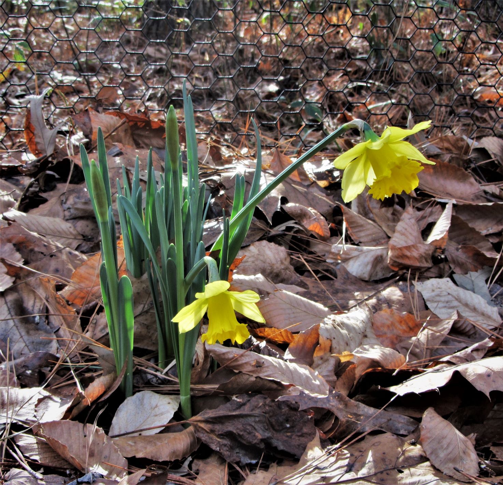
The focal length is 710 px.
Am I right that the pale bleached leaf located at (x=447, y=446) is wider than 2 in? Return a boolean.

False

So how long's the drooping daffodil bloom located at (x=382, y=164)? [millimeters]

~71 mm.

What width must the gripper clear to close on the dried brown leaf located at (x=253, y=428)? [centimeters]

~5.0 cm.

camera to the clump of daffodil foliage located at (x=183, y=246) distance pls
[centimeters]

~55.1 cm.

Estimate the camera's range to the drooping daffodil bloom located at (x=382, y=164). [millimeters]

~484 mm.

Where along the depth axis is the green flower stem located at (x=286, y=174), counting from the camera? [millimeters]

~482 mm.

